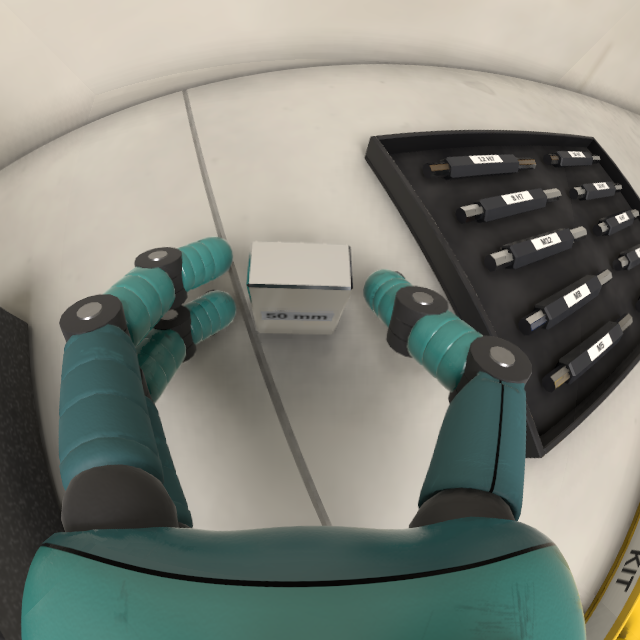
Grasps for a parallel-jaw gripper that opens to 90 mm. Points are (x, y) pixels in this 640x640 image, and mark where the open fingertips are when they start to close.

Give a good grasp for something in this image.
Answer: [[204, 317], [387, 290]]

